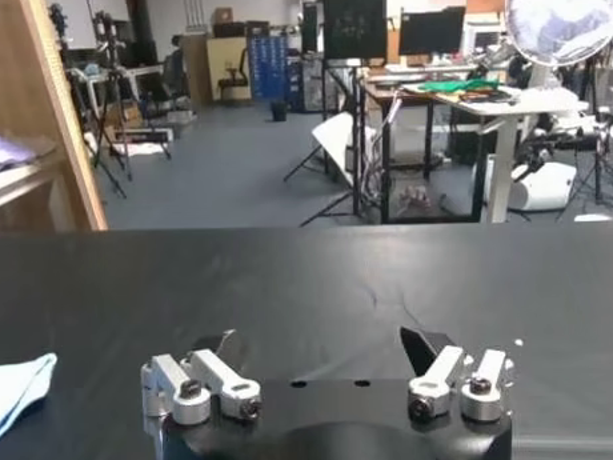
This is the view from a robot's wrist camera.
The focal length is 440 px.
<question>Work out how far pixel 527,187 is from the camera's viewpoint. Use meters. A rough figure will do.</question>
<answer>2.49 m</answer>
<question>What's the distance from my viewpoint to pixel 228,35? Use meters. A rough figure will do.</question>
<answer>6.71 m</answer>
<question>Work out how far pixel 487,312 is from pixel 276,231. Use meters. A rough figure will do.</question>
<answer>0.29 m</answer>
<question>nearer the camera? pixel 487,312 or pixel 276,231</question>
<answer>pixel 487,312</answer>
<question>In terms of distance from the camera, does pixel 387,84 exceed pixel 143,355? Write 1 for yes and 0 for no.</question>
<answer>1</answer>
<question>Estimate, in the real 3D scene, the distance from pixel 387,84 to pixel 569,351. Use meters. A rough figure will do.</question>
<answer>2.27 m</answer>
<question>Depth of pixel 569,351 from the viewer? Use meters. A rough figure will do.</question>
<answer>0.36 m</answer>
